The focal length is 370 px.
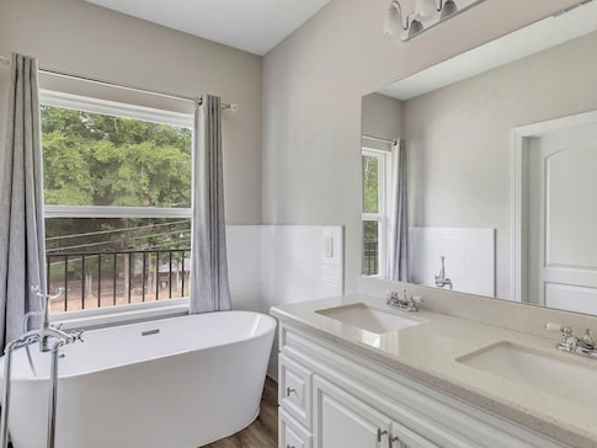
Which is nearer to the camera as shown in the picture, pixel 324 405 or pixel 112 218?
pixel 324 405

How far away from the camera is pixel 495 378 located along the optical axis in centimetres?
91

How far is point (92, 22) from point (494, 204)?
279cm

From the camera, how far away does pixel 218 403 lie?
221 cm

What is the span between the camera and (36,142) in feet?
7.71

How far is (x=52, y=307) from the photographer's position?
8.59ft

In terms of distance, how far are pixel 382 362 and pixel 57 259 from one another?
95.7 inches

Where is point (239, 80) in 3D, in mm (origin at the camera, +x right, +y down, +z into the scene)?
(-486, -1217, 3153)

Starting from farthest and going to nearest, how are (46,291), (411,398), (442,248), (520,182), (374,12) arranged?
(46,291)
(374,12)
(442,248)
(520,182)
(411,398)

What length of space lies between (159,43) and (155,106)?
0.47 m

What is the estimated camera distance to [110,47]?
267 centimetres

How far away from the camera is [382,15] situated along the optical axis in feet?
6.41

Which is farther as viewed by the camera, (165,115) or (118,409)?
(165,115)

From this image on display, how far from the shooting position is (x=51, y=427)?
5.46ft

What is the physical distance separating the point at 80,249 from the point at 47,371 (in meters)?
0.83

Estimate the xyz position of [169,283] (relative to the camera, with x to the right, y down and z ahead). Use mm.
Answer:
(-1009, 470, 3052)

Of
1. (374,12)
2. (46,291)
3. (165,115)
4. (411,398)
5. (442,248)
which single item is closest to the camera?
(411,398)

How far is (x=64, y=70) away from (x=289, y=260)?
1960 millimetres

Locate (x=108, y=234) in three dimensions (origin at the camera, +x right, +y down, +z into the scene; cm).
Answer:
(-135, 7, 280)

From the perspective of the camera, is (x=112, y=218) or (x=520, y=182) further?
(x=112, y=218)

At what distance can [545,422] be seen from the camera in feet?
2.36

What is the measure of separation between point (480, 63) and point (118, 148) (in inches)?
97.0

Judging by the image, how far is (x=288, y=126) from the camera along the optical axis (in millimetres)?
2871
